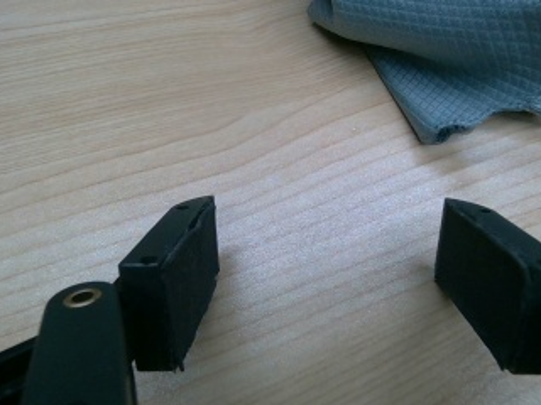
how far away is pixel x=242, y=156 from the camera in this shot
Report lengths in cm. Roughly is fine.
around 13 centimetres

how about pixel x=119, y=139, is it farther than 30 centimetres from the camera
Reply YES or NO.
NO

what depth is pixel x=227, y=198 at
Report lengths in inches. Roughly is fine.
around 5 inches

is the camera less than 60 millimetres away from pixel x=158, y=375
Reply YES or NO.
NO

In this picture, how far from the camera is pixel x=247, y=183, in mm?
around 120 millimetres

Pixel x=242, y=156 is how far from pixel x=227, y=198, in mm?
around 17 millimetres

